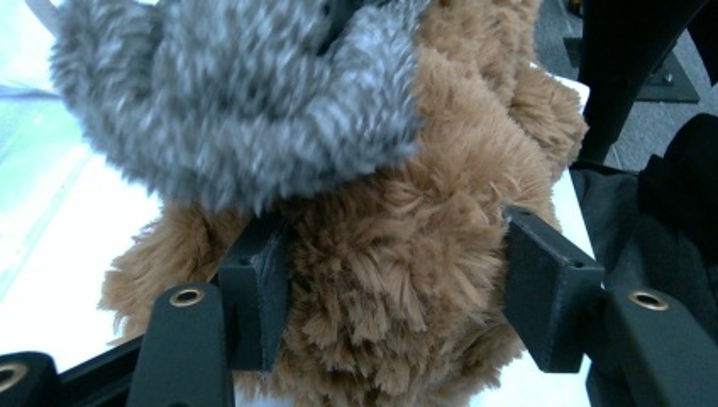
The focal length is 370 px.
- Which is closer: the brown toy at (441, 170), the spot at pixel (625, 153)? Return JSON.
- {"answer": "brown toy at (441, 170)"}
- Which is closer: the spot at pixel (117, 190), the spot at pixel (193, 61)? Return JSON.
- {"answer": "spot at pixel (193, 61)"}
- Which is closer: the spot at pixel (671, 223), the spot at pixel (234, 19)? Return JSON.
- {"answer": "spot at pixel (234, 19)"}
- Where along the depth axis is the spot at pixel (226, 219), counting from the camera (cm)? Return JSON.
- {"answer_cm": 8.8}
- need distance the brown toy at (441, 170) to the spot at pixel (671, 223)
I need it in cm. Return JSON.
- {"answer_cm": 27.1}
